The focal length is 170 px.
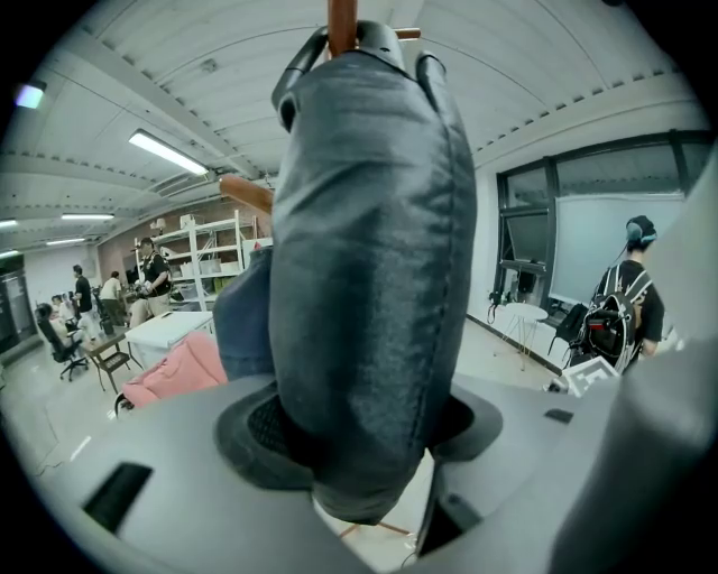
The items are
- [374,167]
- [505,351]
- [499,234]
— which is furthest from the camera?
[499,234]

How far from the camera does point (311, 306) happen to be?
0.054 meters

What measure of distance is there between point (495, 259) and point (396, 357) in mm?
3189

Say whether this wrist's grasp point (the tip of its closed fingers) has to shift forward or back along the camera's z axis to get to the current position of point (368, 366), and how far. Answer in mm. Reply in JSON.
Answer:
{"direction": "back", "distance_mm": 56}

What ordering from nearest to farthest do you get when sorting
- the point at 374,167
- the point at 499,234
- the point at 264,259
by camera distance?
the point at 374,167 < the point at 264,259 < the point at 499,234

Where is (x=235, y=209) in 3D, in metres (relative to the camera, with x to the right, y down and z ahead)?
(-2.169, -1.354, 2.433)

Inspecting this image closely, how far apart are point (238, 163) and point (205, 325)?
2178 mm

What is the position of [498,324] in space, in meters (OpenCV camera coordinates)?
(2.189, 0.606, 2.171)

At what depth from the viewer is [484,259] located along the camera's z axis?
2.360 metres

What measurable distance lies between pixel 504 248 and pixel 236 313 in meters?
3.265

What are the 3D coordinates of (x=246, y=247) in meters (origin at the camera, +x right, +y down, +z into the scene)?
(-1.620, -0.561, 2.149)

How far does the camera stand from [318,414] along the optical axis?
0.192 feet

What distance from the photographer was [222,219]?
2410mm

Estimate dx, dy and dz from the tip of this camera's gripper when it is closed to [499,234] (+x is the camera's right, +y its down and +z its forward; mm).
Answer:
(2269, -881, 2095)

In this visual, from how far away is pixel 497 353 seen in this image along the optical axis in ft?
5.843

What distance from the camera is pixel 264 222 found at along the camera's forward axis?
2612 millimetres

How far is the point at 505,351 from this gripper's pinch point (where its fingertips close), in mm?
2736

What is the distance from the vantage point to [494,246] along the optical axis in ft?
7.412

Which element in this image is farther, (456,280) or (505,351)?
(505,351)

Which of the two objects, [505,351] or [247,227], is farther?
[247,227]

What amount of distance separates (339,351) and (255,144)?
2.744m

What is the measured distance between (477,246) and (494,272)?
529 millimetres

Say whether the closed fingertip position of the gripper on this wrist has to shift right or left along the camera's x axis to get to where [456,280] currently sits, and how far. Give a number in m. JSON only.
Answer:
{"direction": "right", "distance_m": 0.025}

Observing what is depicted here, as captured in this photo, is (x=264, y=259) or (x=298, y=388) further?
(x=264, y=259)

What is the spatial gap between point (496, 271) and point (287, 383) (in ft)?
10.681

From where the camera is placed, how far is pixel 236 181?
0.099 m

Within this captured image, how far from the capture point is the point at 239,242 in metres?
2.074
